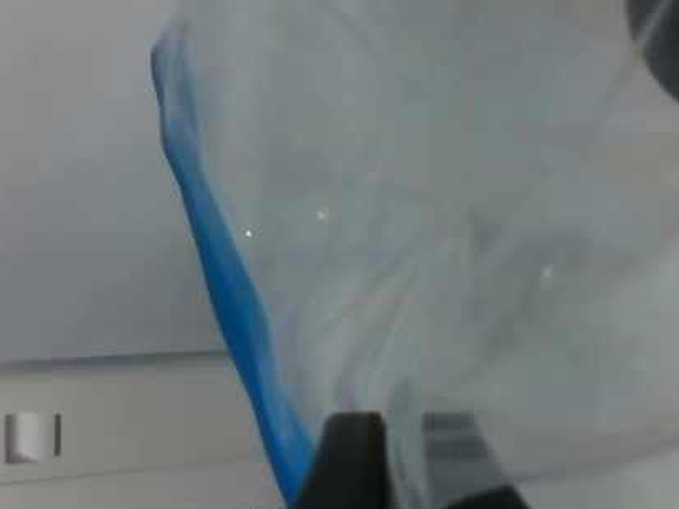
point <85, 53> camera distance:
84 cm
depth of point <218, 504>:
165 cm
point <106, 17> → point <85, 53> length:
4 cm
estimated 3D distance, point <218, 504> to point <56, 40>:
101 cm
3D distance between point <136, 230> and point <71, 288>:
8 cm
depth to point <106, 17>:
83 cm
